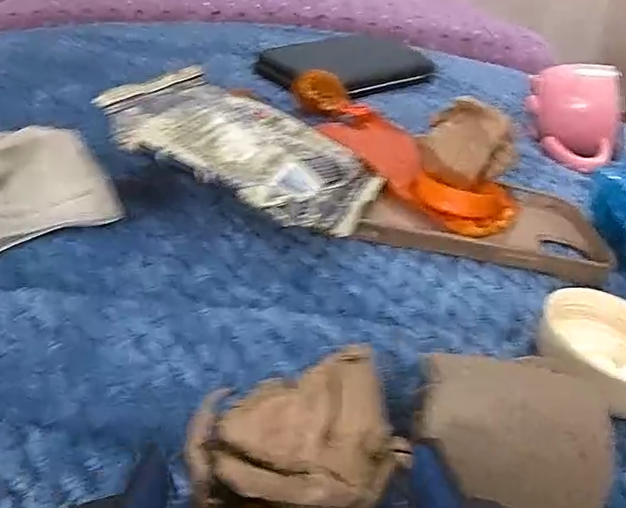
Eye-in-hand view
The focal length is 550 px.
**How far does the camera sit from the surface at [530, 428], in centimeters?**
12.3 cm.

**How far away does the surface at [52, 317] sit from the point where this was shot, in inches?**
6.0 in.

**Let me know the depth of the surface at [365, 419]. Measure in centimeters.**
11.0 cm.

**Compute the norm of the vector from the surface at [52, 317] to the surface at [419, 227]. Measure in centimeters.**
16.1 cm.

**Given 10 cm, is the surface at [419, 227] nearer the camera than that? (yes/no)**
No.

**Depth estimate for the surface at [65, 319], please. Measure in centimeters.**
15.3 cm.

